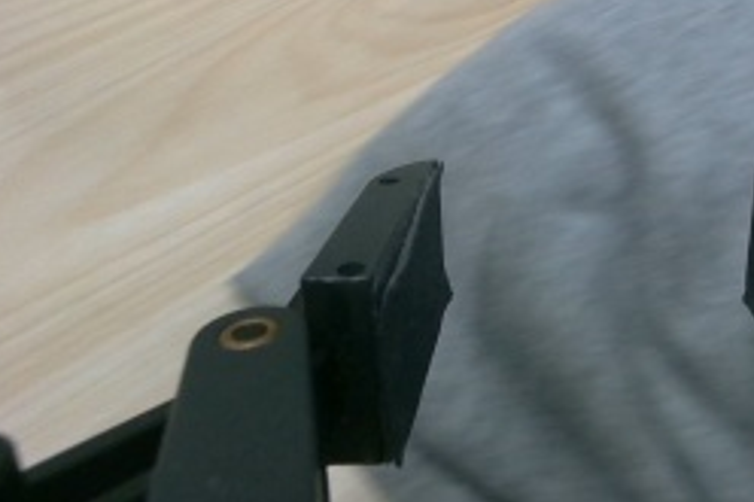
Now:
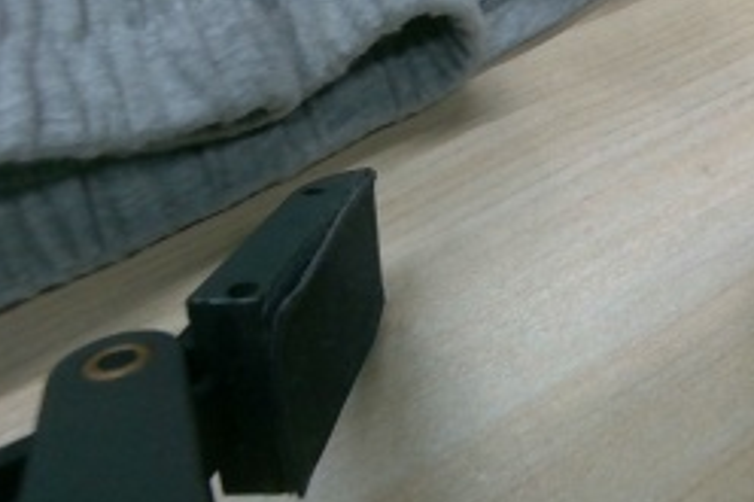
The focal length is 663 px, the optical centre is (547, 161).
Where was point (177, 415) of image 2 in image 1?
on the gripper
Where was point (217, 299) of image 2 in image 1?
on the gripper
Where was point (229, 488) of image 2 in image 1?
on the gripper
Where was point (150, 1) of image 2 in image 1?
out of view
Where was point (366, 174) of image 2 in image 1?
on the gripper
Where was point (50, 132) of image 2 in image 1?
out of view
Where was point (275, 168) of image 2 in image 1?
out of view
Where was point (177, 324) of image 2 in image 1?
on the gripper
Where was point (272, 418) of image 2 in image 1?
on the gripper
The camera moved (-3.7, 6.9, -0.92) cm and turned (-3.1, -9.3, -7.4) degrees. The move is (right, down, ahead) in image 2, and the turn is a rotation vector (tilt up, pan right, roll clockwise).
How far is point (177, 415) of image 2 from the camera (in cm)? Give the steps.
Match in image 1: it moves with the camera, so can't triangulate
Depth ≈ 5.4 cm
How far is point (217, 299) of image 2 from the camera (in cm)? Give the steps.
Match in image 1: it moves with the camera, so can't triangulate
Depth ≈ 6.2 cm
